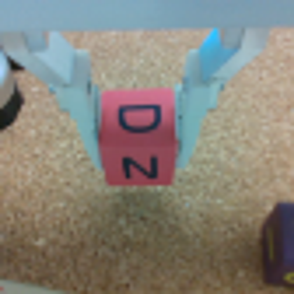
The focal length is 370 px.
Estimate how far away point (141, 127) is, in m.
0.166
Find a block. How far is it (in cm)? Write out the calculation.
Location: (138, 141)
Edge pixels: (99, 136), (173, 136)
Span in the image = 173 - 99 = 74 px
True span ~ 3.3 cm
Distance = focal length * true span / span in the image = 370 * 3.3 / 74 = 16.5 cm
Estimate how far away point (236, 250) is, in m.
0.218
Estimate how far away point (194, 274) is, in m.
0.209
